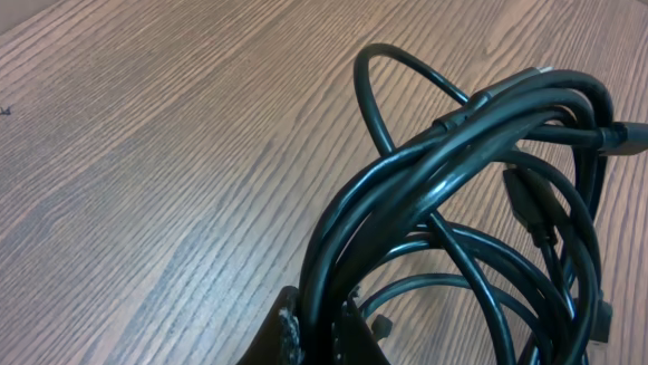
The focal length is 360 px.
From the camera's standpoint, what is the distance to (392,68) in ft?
1.235

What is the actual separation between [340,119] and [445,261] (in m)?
0.155

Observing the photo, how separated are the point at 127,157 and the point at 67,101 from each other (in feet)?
0.258

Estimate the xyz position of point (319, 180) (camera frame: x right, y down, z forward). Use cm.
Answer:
(-0.4, -0.2, 30.9)

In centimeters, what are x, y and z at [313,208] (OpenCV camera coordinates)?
(-0.8, 2.1, 29.8)

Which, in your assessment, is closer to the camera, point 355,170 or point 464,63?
point 355,170

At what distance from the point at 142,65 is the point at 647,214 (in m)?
0.500

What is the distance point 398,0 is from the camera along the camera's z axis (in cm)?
42.5

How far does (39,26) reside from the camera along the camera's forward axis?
0.334m

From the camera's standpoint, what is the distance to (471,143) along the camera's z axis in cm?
9.1

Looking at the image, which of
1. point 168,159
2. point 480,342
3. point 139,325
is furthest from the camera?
point 168,159

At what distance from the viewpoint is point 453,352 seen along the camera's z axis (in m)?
0.267

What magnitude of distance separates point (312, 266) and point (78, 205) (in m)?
0.255

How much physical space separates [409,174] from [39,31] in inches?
15.66

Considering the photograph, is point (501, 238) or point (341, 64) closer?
point (501, 238)

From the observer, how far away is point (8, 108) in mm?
294

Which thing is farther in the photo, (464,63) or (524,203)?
(464,63)

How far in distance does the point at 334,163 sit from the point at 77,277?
0.687 feet

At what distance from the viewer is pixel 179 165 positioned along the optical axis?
0.971ft

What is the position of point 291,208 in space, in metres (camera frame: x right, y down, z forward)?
(-0.026, 0.021, 0.295)

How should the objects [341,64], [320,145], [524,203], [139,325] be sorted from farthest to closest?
1. [341,64]
2. [320,145]
3. [139,325]
4. [524,203]

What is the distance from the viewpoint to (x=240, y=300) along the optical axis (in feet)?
0.851

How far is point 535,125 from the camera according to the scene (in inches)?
3.77
